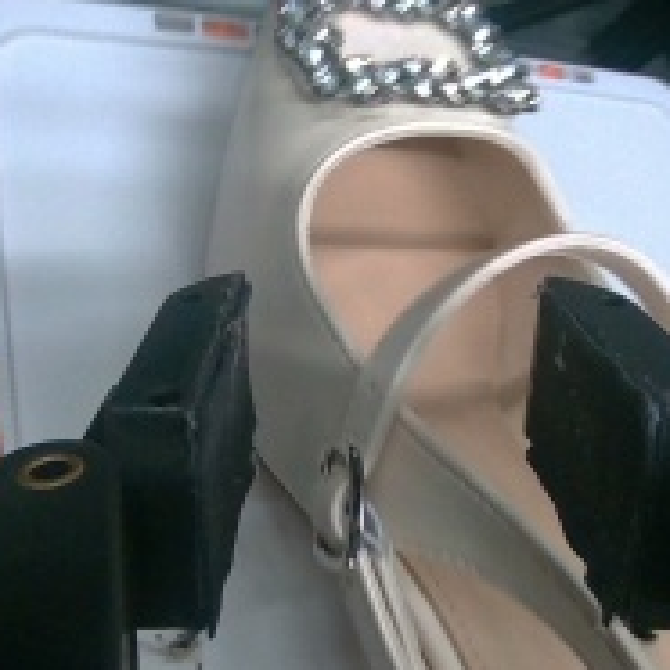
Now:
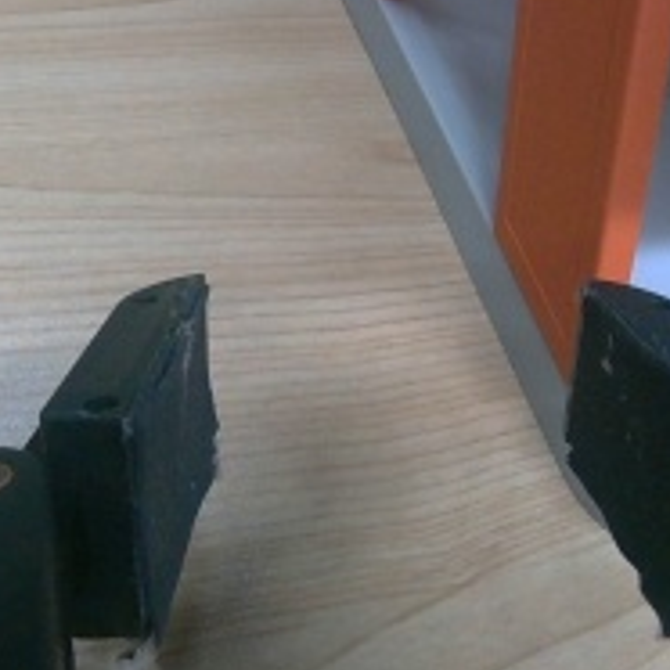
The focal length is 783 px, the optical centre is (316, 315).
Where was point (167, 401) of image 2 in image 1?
on the gripper
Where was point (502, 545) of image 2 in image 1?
out of view
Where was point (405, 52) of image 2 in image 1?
out of view
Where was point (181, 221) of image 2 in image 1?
out of view
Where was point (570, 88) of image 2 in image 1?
out of view
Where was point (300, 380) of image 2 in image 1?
out of view
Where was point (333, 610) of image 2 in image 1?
out of view
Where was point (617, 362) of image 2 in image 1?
on the gripper
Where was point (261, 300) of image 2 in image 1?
out of view
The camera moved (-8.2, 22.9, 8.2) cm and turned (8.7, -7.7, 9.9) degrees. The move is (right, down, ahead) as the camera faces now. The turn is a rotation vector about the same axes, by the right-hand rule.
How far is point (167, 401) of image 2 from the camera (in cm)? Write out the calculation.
In image 1: it moves with the camera, so can't triangulate
Depth by eye: about 8.2 cm
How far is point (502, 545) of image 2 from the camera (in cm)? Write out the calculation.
In image 1: out of view, so can't triangulate
Depth by eye: about 13.1 cm
